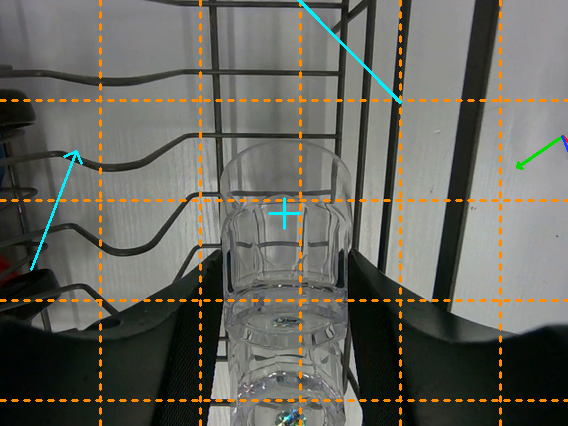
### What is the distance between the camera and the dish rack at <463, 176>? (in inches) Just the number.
3.8

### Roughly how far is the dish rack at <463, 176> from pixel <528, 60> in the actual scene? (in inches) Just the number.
5.8

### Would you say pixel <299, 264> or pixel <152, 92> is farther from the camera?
pixel <152, 92>

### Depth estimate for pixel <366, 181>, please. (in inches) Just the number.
8.3

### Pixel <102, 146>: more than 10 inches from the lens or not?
No.

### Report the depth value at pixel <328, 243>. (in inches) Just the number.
5.4

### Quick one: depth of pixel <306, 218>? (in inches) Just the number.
5.4

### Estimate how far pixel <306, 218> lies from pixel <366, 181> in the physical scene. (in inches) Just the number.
3.4

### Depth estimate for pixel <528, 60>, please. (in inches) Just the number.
7.5

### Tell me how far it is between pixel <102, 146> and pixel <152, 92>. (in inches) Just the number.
1.7

